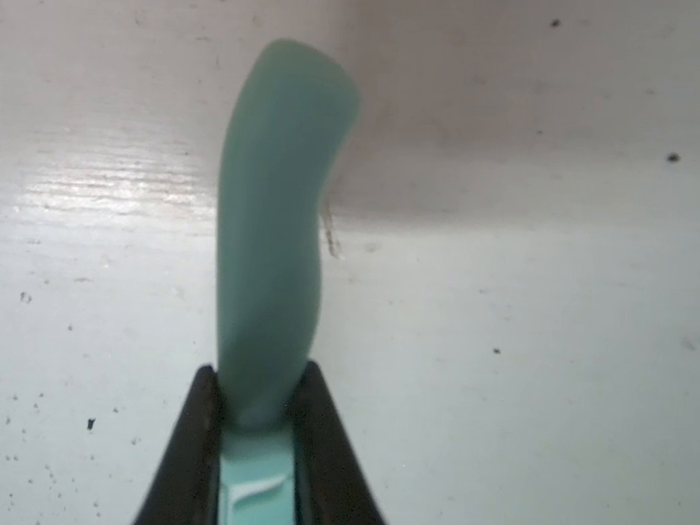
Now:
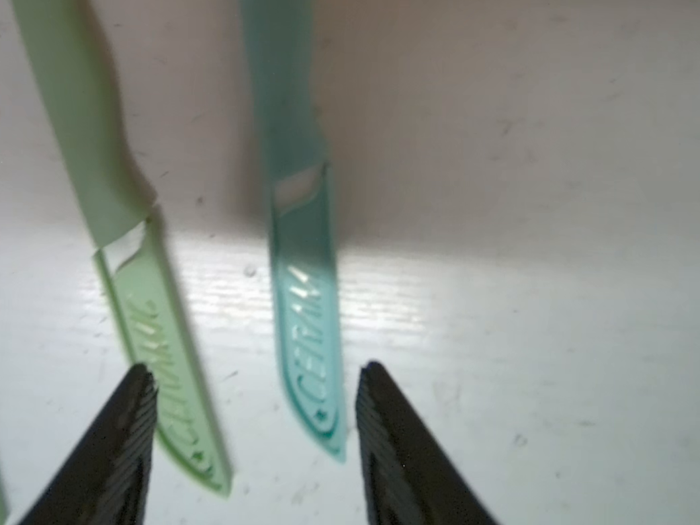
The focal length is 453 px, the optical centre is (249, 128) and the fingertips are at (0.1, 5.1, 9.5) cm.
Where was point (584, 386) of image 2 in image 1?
[70, 243]
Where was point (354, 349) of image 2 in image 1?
out of view
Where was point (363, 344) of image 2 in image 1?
out of view
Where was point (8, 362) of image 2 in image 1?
out of view
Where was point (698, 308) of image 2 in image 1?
[158, 159]
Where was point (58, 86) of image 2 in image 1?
out of view
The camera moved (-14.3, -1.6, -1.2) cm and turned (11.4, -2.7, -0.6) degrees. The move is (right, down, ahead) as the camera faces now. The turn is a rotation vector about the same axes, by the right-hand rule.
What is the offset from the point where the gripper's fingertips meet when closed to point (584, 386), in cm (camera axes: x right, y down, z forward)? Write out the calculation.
Match in image 1: (70, 243)
Lens distortion: small
Corrected for the turn = (70, 243) rotated by (-11.4, 2.7, 0.6) degrees = (80, 340)
Shift in x = 80 − 584 = -504 px
Pixels from centre = 80 − 249 = -169 px
Depth = (focal length × move right − pixels from centre × move ahead) / shift = (453 × (-14.3) − (-169) × (-1.2)) / (-504) = (-6477.9 − 202.8) / (-504) = -6680.7 / (-504) = 13.3 cm
Right of the camera ≈ 9.9 cm
Down from the camera ≈ 7.1 cm
Offset = (right, down, depth) − fingertips = (9.9, 7.1, 13.3) − (0.1, 5.1, 9.5) = (9.8, 2.0, 3.8) cm
Would closing now pinch that exact spot? no
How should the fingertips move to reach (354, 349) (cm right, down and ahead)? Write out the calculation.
Match in image 1: out of view, so can't triangulate
Depth by eye ≈ 13.7 cm
Right of the camera ≈ 3.2 cm
Down from the camera ≈ 6.3 cm
Offset = (right, down, depth) − fingertips = (3.2, 6.3, 13.7) − (0.1, 5.1, 9.5) = (3.1, 1.2, 4.2) cm
Would closing now pinch that exact spot? no
